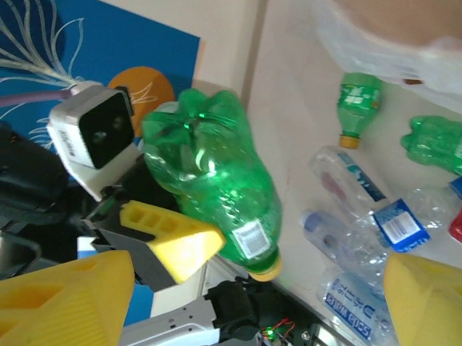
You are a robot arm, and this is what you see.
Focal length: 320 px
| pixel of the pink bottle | can't see any pink bottle |
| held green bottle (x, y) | (x=220, y=179) |
